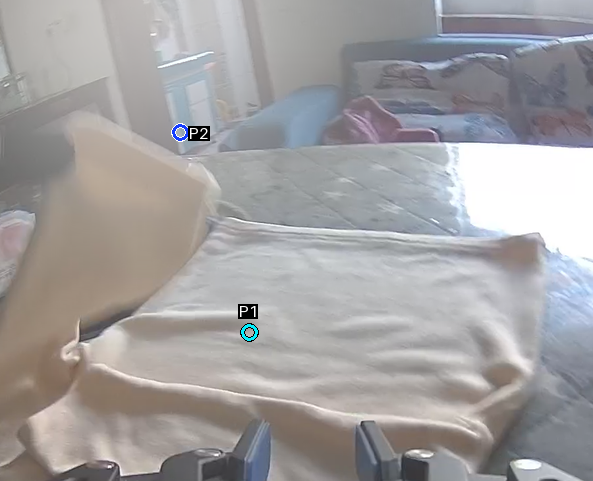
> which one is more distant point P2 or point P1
point P2
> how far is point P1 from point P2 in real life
about 316.2 cm
